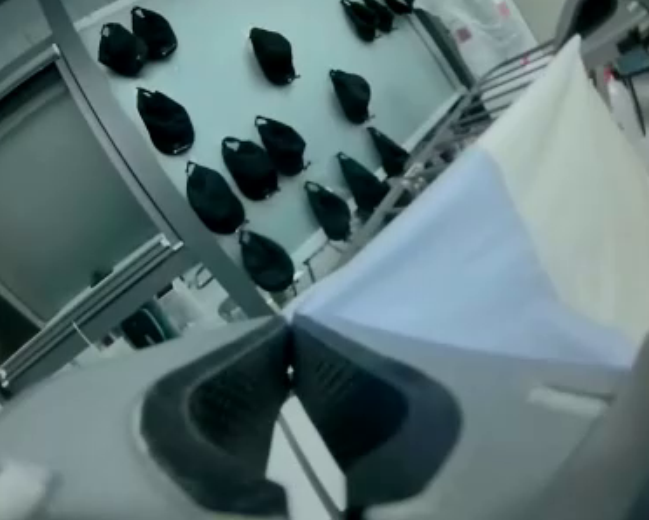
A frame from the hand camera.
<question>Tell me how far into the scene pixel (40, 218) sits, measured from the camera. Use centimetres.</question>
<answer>about 59.5 centimetres</answer>
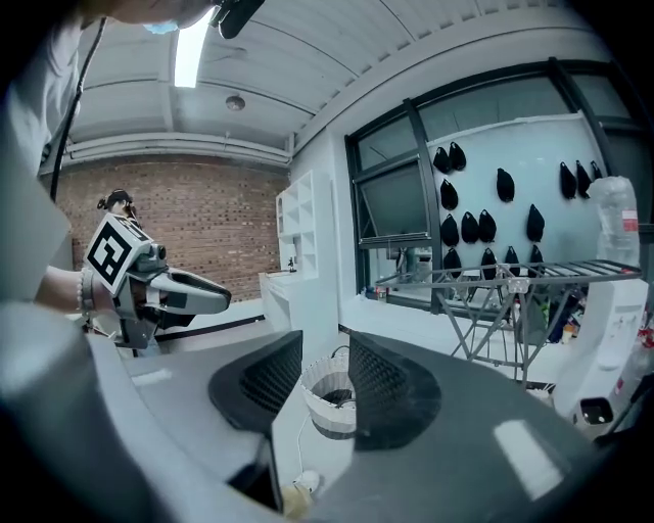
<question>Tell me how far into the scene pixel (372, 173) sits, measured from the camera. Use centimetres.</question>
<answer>about 158.9 centimetres</answer>
